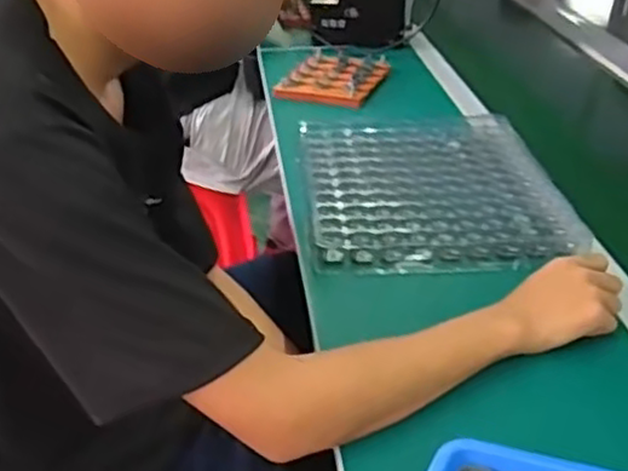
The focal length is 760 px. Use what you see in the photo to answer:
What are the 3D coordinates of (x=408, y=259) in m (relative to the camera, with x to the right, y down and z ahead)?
(0.103, 0.027, 0.836)

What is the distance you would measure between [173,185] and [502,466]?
0.48 meters

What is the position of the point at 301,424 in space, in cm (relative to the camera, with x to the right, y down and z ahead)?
(-0.9, 13.9, 55.3)

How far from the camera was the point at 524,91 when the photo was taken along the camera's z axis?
2.48m

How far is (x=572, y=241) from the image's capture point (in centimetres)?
83.3

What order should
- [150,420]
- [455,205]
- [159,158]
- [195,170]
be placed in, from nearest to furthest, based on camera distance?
[150,420], [159,158], [455,205], [195,170]

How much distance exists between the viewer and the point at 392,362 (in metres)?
0.58

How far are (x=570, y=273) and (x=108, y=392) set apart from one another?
419 mm

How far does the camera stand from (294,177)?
1.02 metres

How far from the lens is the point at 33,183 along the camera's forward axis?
507 mm

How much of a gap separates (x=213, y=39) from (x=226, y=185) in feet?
3.07

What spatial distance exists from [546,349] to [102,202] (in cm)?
40.1

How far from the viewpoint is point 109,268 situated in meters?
0.53

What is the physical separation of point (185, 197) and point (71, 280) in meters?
0.34

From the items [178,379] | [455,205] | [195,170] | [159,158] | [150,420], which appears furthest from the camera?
[195,170]

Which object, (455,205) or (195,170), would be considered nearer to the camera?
(455,205)

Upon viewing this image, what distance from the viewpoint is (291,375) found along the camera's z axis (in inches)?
21.76

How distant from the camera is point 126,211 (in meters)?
0.54

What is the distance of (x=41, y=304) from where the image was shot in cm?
53.2

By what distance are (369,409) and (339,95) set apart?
2.484 ft

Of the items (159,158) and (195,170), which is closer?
(159,158)

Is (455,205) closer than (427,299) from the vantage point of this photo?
No

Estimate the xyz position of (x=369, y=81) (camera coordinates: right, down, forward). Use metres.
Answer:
(0.091, -0.250, 1.285)
